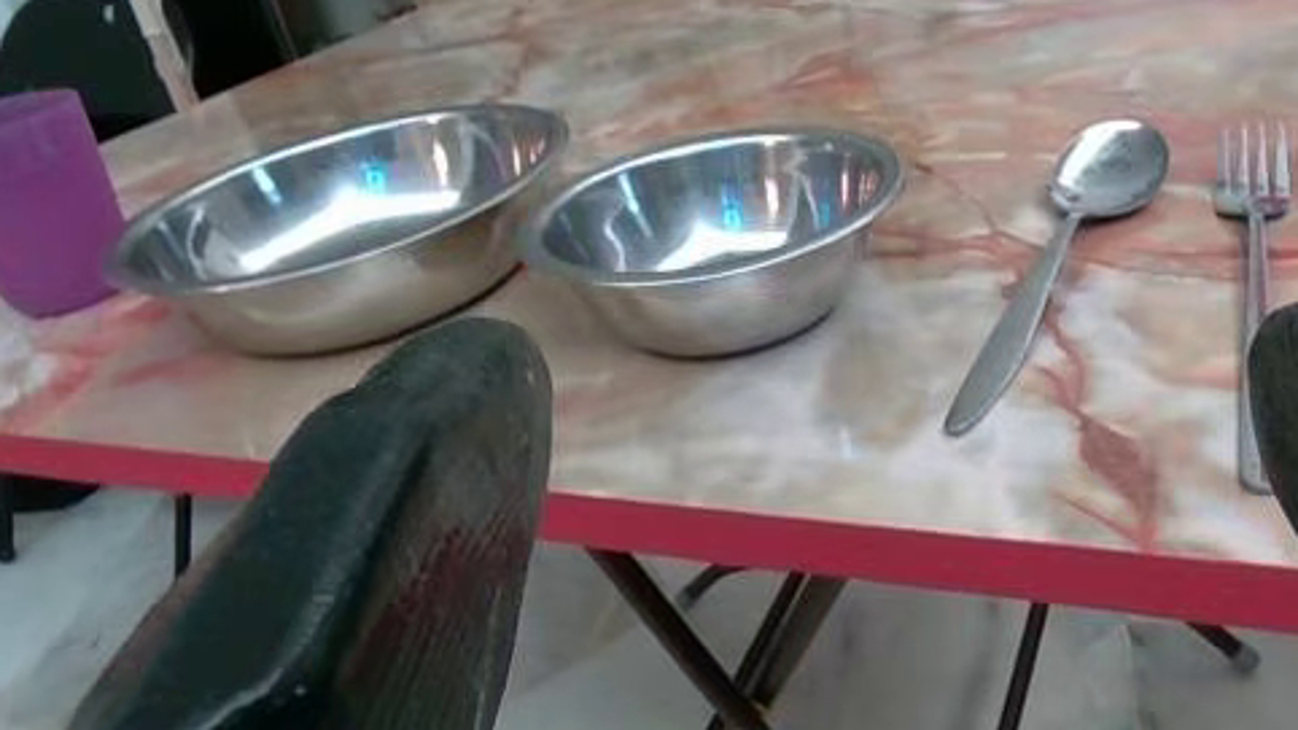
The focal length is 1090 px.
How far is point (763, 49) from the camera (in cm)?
63.8
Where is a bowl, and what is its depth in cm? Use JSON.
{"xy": [311, 241], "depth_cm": 43.3}
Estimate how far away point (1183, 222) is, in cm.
34.1
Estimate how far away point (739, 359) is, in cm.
31.2
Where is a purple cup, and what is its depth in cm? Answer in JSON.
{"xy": [17, 181], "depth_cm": 43.9}
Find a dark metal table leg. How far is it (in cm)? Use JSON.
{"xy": [795, 618], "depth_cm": 64.6}
